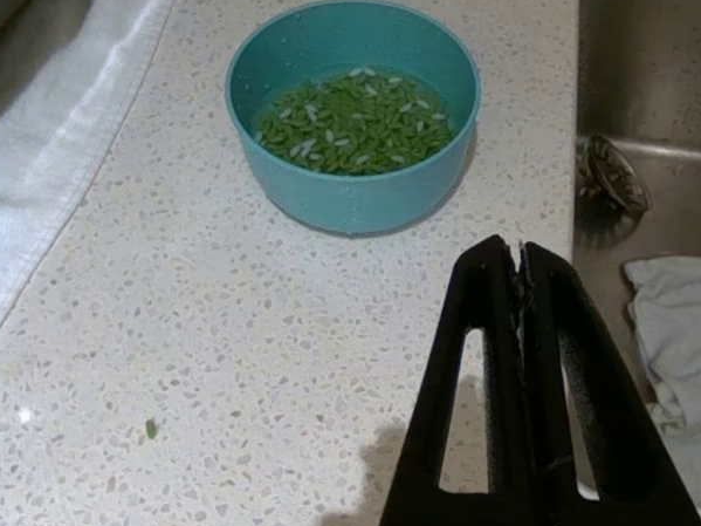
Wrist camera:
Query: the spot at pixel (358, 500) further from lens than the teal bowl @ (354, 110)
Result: No.
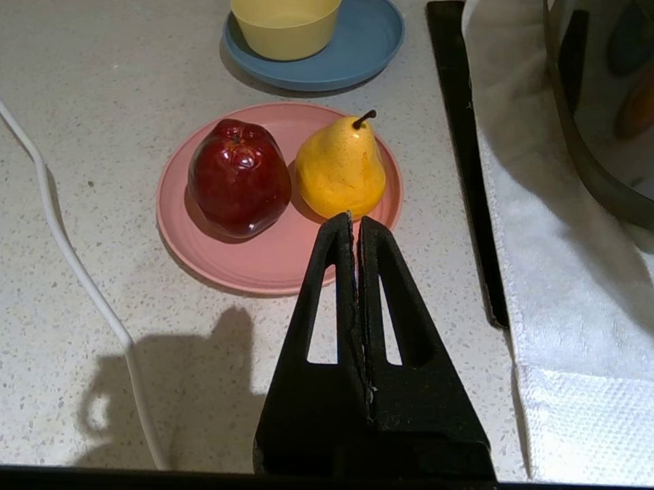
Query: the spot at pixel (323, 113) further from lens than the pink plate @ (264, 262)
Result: Yes.
